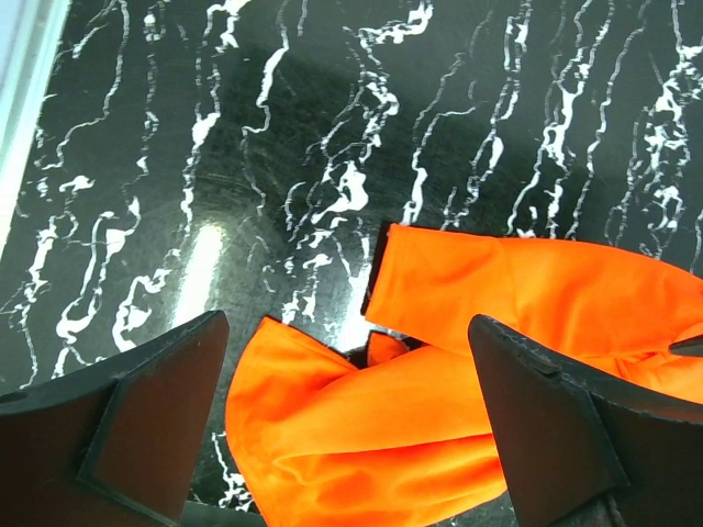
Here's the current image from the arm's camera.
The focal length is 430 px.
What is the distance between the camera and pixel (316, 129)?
13.4 inches
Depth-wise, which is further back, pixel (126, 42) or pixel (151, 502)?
pixel (126, 42)
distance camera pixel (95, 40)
12.1 inches
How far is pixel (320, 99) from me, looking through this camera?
13.4 inches
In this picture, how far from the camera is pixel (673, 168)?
15.7 inches
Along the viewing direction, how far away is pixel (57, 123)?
12.2 inches
